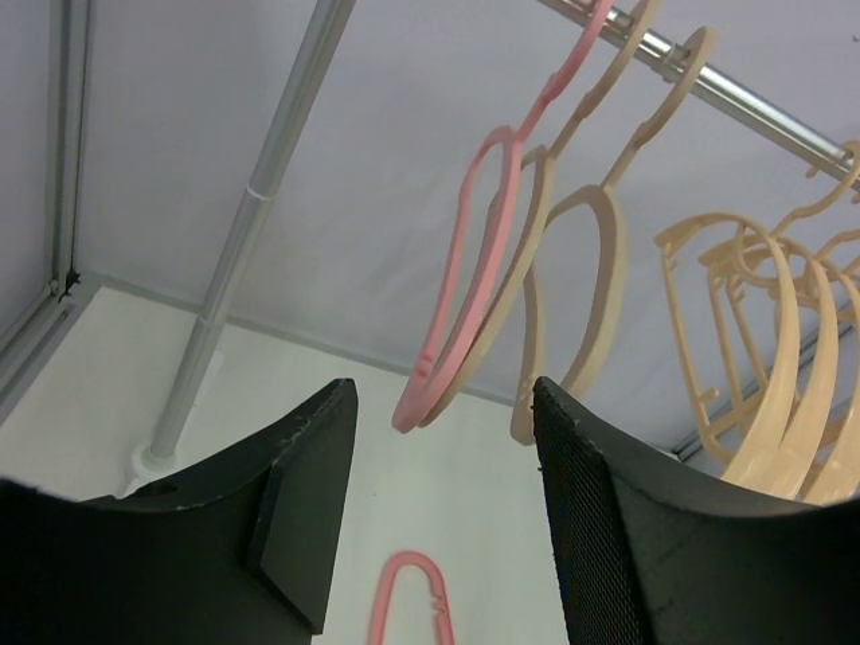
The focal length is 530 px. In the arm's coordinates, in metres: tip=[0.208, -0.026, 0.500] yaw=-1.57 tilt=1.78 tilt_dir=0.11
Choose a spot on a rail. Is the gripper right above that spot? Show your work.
Rail: pixel (726, 88)
Going straight down, the gripper lands: below the image
Gap right in the image ≈ 0.158 m
Gap up in the image ≈ 0.265 m
Image right, in the arm's axes = (cos(yaw), sin(yaw)) = (cos(-1.57), sin(-1.57)) = (0.001, -1.000)
Image up, in the arm's axes = (-sin(yaw), cos(yaw)) = (1.000, 0.001)
Move = gap right × image right + gap up × image up = 0.158 × (0.001, -1.000) + 0.265 × (1.000, 0.001) = (0.265, -0.158) m
Target = tip + move = (0.208, -0.026) + (0.265, -0.158) = (0.473, -0.184) m
Length of the move = √(0.265² + (-0.158)²) = 0.309 m
Lined up (within 0.02 m)? 0.309 ≥ 0.02, so no
